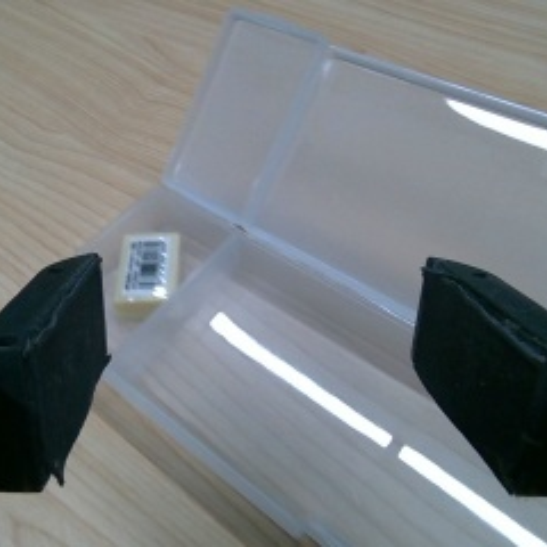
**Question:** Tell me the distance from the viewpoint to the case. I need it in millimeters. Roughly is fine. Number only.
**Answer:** 172

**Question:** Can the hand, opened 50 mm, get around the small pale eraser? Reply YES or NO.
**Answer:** YES

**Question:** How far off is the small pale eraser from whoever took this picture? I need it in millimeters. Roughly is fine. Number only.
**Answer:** 192

